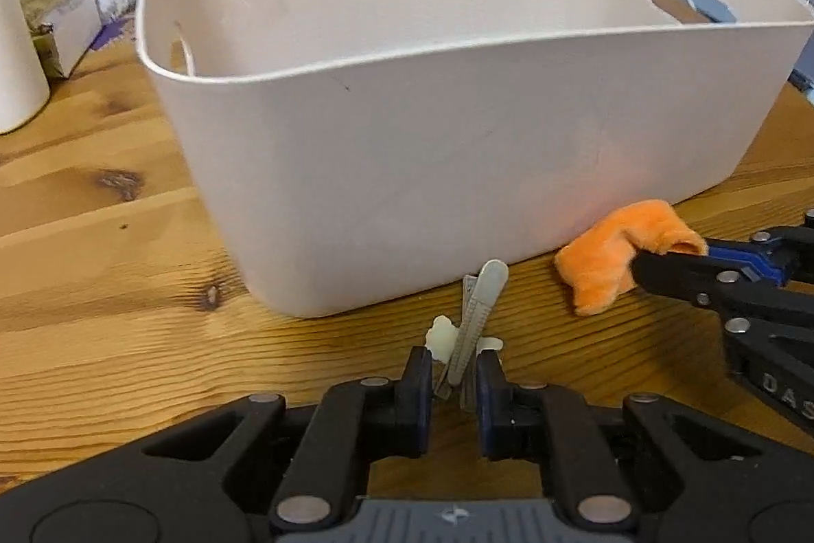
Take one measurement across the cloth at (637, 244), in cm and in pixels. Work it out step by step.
Real size ≈ 5.4 cm
Opposite edges: (566, 285), (682, 219)
Size in pixels = √((682 - 566)² + (285 - 219)²) = 133 px
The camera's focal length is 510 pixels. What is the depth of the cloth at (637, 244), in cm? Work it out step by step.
Distance = focal length × real size / size in pixels = 510 × 5.4 / 133 = 20.7 cm
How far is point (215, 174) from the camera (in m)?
0.128
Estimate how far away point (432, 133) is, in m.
0.134
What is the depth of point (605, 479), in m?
0.066
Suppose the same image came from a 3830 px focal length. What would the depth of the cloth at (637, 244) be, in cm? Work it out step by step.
Distance = focal length × real size / size in pixels = 3830 × 5.4 / 133 = 155.5 cm
